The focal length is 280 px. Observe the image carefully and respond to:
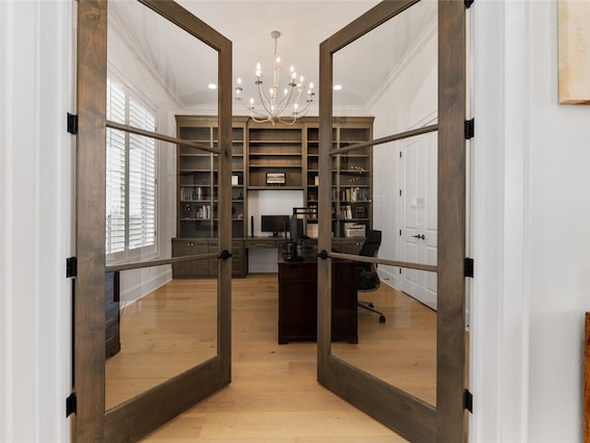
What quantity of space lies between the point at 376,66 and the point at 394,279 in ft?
4.07

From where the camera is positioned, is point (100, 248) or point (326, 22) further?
point (326, 22)

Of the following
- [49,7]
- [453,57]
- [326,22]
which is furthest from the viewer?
[326,22]

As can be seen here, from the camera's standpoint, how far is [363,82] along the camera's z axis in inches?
72.1

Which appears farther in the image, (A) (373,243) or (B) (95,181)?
(A) (373,243)

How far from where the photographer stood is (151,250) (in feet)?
5.02

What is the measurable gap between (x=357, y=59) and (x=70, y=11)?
150cm

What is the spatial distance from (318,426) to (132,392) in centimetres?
96

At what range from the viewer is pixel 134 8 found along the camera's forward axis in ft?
4.71

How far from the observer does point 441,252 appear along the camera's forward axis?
132cm

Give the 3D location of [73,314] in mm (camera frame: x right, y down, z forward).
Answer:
(-941, 394, 1153)

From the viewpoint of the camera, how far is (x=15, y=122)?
95cm

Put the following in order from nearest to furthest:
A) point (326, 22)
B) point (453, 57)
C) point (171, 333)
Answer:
point (453, 57)
point (171, 333)
point (326, 22)

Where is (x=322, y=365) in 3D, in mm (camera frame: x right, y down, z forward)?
(174, 941, 1868)

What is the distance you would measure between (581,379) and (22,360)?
6.95 feet

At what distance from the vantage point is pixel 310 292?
2.45 meters

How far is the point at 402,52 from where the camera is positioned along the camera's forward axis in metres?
1.59

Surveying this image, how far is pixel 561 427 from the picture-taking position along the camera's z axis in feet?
3.83

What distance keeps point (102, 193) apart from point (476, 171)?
5.25ft

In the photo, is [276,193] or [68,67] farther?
[276,193]

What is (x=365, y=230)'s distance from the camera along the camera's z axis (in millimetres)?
1803

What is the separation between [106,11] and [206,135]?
718mm

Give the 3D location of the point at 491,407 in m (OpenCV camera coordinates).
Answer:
(0.76, 0.72, 1.15)
